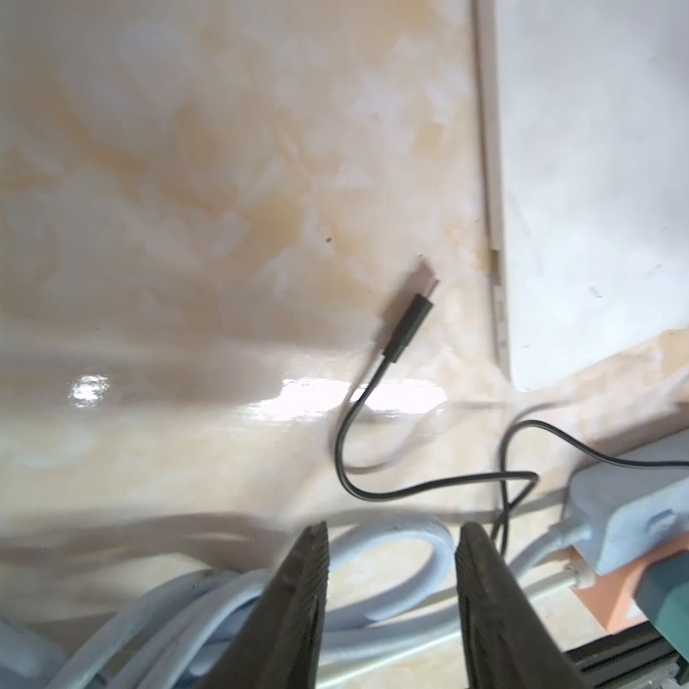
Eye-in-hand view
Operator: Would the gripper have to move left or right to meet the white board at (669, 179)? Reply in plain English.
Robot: Relative to my fingers, the white board at (669, 179) is on my right.
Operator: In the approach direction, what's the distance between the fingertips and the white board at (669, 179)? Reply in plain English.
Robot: In the gripper's forward direction, the gap from the tips to the white board at (669, 179) measures 8.4cm.
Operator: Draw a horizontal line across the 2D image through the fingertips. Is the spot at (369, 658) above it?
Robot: No.
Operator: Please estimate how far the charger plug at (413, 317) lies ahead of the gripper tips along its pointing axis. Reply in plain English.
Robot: Moving straight along its axis, the tool tip reaches the level of the charger plug at (413, 317) after 5.3cm.
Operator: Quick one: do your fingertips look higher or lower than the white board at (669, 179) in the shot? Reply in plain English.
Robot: The fingertips are lower in the shot.
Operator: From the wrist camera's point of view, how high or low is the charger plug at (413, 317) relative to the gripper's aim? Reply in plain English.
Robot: The vertical component of the charger plug at (413, 317)'s offset from the gripper axis, in the wrist image, is 3.6cm up.
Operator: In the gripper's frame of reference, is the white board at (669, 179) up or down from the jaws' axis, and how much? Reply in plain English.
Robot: In tool coordinates, the vertical delta from the gripper's pointing axis to the white board at (669, 179) is 7.2cm up.
